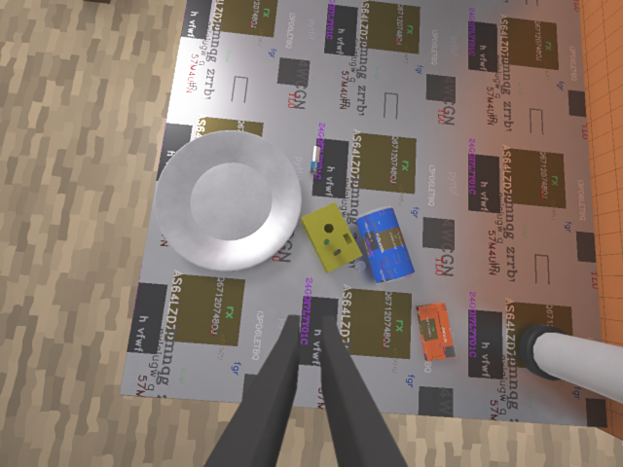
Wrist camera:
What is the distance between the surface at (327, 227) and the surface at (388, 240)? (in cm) 11.2
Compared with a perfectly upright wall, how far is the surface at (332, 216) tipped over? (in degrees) 90
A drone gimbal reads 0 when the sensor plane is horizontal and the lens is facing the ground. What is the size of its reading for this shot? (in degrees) 9
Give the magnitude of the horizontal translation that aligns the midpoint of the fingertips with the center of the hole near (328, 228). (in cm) 12.2
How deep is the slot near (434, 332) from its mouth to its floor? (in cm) 0.4
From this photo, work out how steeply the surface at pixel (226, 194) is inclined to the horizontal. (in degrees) 0
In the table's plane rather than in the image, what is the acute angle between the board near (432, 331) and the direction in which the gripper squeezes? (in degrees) 81
